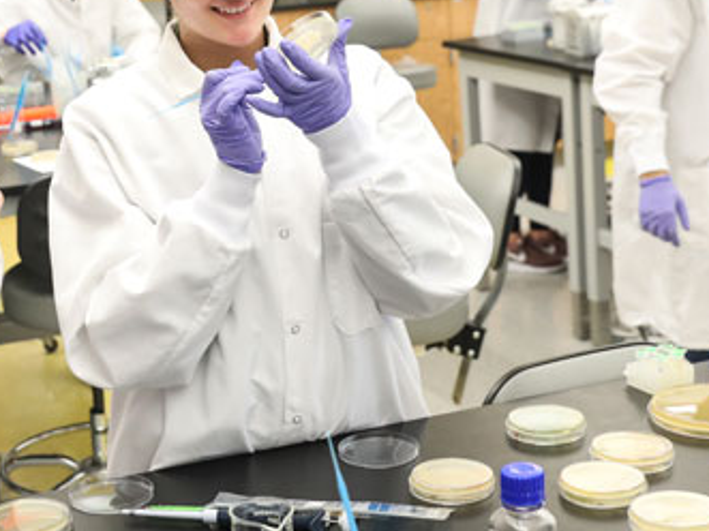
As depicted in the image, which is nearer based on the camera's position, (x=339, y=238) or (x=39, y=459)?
(x=339, y=238)

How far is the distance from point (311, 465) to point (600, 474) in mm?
351

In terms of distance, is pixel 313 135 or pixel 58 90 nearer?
pixel 313 135

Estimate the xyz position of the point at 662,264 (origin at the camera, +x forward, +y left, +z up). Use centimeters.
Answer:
(402, -84, 1)

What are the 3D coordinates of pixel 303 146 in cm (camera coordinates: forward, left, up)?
(199, 7, 17)

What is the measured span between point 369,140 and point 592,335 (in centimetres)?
305

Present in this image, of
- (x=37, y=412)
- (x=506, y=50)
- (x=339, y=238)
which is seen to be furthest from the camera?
(x=506, y=50)

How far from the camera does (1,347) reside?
196 inches

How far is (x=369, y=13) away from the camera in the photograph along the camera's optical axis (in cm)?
562

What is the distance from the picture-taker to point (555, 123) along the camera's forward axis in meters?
5.71

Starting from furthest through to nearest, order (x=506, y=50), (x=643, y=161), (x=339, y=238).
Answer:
(x=506, y=50)
(x=643, y=161)
(x=339, y=238)

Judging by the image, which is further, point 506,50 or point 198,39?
point 506,50

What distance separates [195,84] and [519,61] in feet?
10.7

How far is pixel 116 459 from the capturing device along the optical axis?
1.99 m

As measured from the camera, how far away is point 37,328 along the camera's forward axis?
3549mm

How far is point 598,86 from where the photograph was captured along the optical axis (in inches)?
151

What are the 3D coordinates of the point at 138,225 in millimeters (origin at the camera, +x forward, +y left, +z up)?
(1911, 291, 53)

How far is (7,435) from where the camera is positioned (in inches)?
165

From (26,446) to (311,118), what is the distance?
2388mm

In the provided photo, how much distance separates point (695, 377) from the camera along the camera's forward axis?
207 cm

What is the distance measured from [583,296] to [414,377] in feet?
9.94

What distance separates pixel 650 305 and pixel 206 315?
8.03ft

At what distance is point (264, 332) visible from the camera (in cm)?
193
